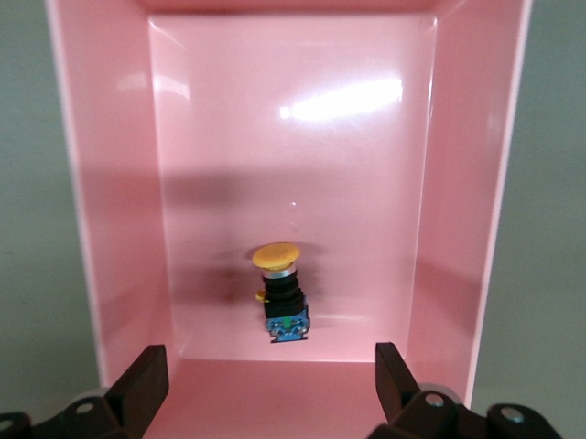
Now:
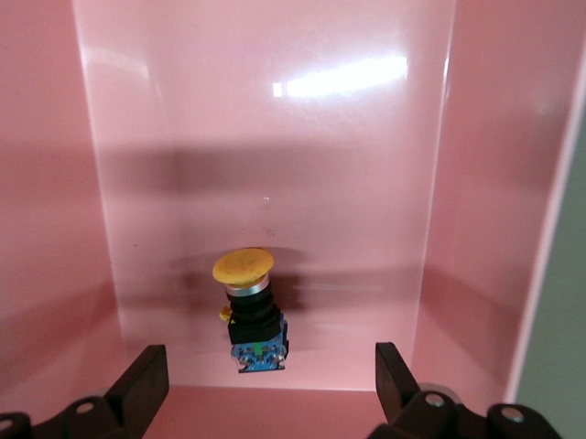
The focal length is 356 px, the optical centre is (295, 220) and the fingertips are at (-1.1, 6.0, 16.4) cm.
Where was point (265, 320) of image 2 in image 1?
[293, 298]
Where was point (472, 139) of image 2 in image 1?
[448, 156]
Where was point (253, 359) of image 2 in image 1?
[282, 331]
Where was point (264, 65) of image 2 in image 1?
[292, 102]
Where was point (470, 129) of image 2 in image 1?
[446, 148]
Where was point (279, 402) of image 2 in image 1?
[303, 370]
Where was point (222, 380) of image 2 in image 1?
[256, 351]
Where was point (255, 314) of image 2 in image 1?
[285, 293]
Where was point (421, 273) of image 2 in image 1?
[414, 263]
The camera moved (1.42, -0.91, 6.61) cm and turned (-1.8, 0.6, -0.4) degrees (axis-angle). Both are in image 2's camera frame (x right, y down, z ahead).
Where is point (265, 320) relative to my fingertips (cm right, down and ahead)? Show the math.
In image 1: (293, 298)
Lens distortion: small
Corrected for the turn = (293, 298) rotated by (1.8, -0.6, 0.4) degrees = (289, 286)
Disparity in y = 286 - 320 = -34 px
Pixels from centre = 286 - 220 = 66 px
Depth = (focal length × move down - pixels from centre × move ahead) / disparity = (356 × (-0.91) - 66 × 6.61) / (-34) = (-323.96 - 436.26) / (-34) = -760.22 / (-34) = 22.4 cm
Right of the camera = (x - centre x) × depth / focal length = (265 - 295) × 22.4 / 356 = -1.9 cm
Down from the camera = (y - centre y) × depth / focal length = (320 - 220) × 22.4 / 356 = 6.3 cm
Offset = (right, down, depth) - fingertips = (-1.9, 6.3, 22.4) - (-1.1, 6.0, 16.4) = (-0.8, 0.3, 6.0) cm
Between the fingers? no
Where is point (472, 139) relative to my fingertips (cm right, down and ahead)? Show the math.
In image 1: (448, 156)
Lens distortion: small
Corrected for the turn = (448, 156) rotated by (1.8, -0.6, 0.4) degrees = (445, 146)
Disparity in x = 445 - 472 = -27 px
Pixels from centre = 445 - 295 = 150 px
Depth = (focal length × move right - pixels from centre × move ahead) / disparity = (356 × 1.42 - 150 × 6.61) / (-27) = (505.52 - 991.5) / (-27) = -485.98 / (-27) = 18.0 cm
Right of the camera = (x - centre x) × depth / focal length = (472 - 295) × 18.0 / 356 = 8.9 cm
Down from the camera = (y - centre y) × depth / focal length = (139 - 220) × 18.0 / 356 = -4.1 cm
Offset = (right, down, depth) - fingertips = (8.9, -4.1, 18.0) - (-1.1, 6.0, 16.4) = (10.0, -10.1, 1.6) cm
Between the fingers? no
